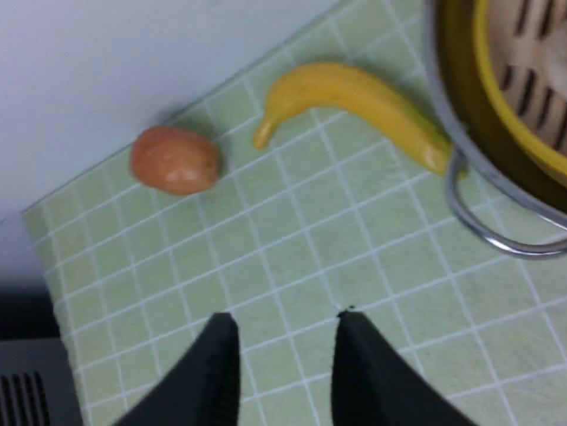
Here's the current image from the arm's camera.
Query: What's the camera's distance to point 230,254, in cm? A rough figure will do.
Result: ~50 centimeters
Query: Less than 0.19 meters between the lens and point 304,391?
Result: no
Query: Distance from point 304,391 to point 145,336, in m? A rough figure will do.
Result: ~0.18 meters
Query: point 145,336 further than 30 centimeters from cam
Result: yes
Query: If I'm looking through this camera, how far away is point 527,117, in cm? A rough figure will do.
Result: ~34 centimeters
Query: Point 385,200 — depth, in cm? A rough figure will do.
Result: ~44 centimeters
